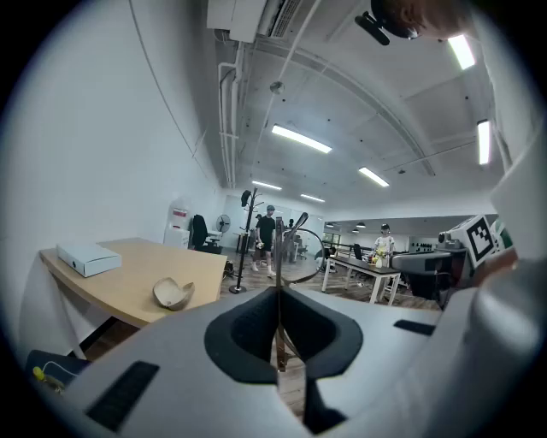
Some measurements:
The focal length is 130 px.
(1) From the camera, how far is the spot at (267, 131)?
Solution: 307.1 centimetres
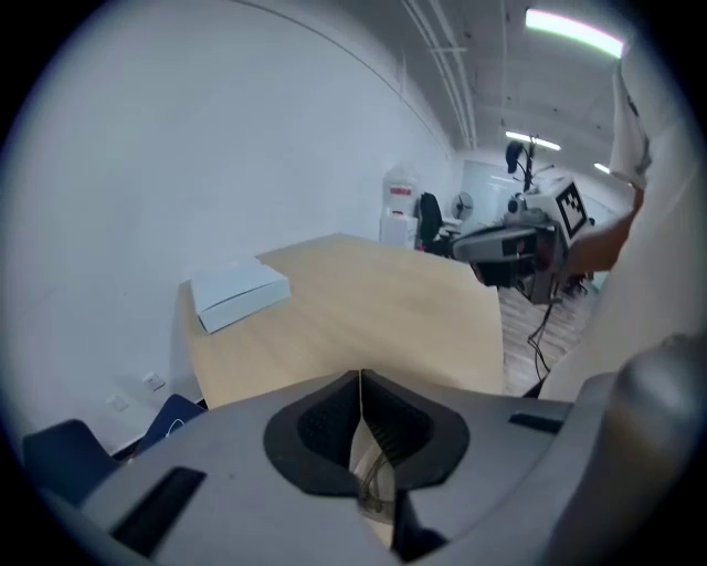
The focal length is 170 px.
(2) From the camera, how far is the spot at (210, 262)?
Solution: 59.4 centimetres
